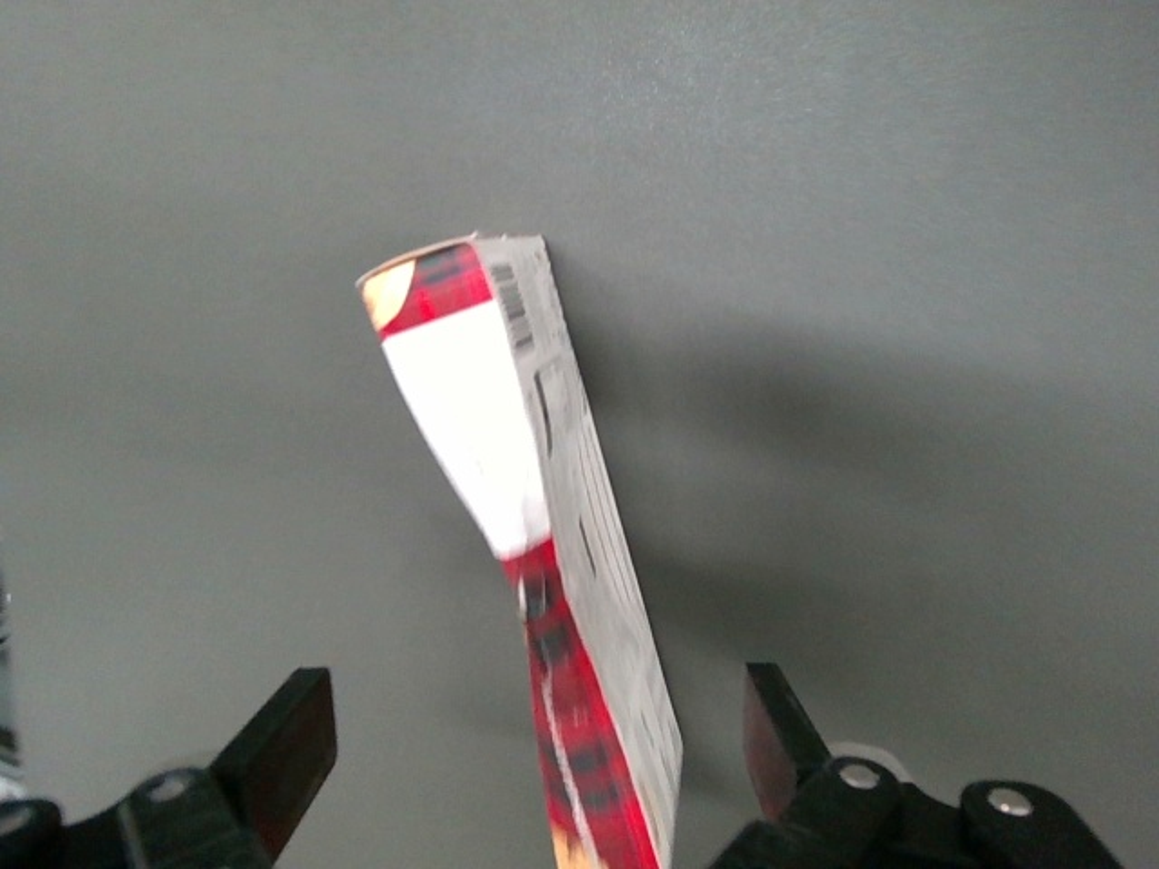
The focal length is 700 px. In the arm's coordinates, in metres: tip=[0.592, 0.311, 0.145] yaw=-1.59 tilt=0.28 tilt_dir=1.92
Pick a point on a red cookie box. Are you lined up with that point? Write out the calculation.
Red cookie box: at (591, 544)
Where the gripper would land: (643, 478)
Offset right in the picture ≈ -0.015 m
Offset up in the picture ≈ -0.017 m
Picture right, in the arm's axes = (cos(yaw), sin(yaw)) = (cos(-1.59), sin(-1.59)) = (-0.019, -1.000)
Picture up, in the arm's axes = (-sin(yaw), cos(yaw)) = (1.000, -0.019)
Move = offset right × picture right + offset up × picture up = -0.015 × (-0.019, -1.000) + (-0.017) × (1.000, -0.019) = (-0.017, 0.015) m
New position = tip + move = (0.592, 0.311) + (-0.017, 0.015) = (0.575, 0.326) m
Distance to move = √((-0.017)² + 0.015²) = 0.023 m
Lined up (within 0.02 m)? 0.023 ≥ 0.02, so no
